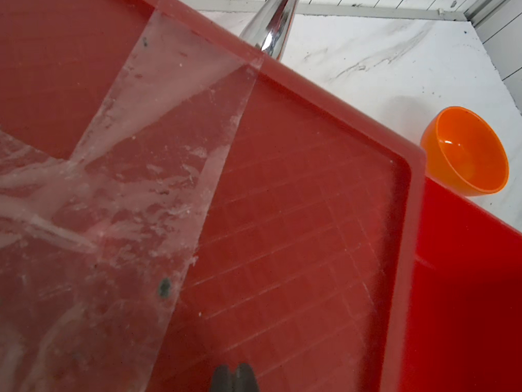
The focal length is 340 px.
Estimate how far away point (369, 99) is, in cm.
48.4
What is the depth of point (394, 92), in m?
0.507
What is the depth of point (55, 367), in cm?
8.2
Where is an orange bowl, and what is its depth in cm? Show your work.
Pixel: (467, 156)
Edges: (425, 129), (508, 176)
Size in pixels = √((508 - 425)² + (176 - 129)²) = 95 px
Actual size ≈ 12.2 cm
Distance from the camera = focal length · actual size / size in pixels = 340 · 12.2 / 95 = 43.7 cm
